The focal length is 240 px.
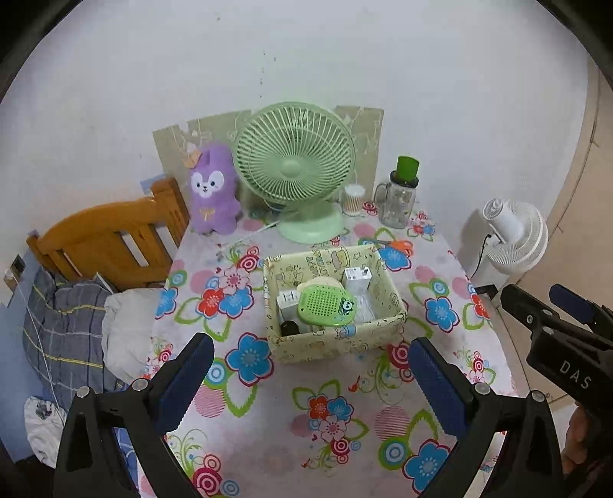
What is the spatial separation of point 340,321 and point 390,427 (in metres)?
0.19

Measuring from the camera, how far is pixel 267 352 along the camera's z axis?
375mm

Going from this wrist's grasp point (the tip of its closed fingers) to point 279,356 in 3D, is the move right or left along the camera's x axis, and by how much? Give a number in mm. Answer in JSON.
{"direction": "left", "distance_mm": 44}

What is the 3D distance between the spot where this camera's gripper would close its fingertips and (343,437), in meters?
0.27

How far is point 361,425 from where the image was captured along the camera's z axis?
290 millimetres

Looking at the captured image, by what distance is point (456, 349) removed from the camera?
0.36 meters

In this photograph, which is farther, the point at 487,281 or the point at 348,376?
the point at 487,281

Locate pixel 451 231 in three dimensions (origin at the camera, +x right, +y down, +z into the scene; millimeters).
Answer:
(571, -145, 819)

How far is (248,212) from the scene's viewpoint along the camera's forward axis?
0.64 m

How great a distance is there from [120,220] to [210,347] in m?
0.75

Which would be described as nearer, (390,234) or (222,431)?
(222,431)

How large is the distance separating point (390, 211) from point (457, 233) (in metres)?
0.49

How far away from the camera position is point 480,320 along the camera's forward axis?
15.58 inches

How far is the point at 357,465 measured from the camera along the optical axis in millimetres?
246

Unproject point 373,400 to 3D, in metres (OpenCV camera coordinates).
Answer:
(0.100, 0.207, 0.316)

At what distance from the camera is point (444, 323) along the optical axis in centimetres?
39.9

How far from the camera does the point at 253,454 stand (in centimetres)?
25.8

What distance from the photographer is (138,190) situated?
21.42 inches

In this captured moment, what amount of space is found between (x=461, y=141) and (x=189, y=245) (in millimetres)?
845

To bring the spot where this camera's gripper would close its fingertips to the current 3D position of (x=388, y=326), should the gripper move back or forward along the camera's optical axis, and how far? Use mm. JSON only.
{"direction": "forward", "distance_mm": 183}

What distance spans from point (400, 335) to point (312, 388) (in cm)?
18.2

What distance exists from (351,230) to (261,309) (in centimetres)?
30.0

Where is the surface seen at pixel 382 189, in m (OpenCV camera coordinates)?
(0.184, -0.196, 0.546)

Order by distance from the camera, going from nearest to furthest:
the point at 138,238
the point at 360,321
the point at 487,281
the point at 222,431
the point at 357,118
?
1. the point at 222,431
2. the point at 360,321
3. the point at 357,118
4. the point at 138,238
5. the point at 487,281

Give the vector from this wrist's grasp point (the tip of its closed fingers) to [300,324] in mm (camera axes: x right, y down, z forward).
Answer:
(-16, 64, 272)

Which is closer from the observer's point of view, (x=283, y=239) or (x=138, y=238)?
(x=283, y=239)

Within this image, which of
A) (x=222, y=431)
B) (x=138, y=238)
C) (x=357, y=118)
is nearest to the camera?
(x=222, y=431)
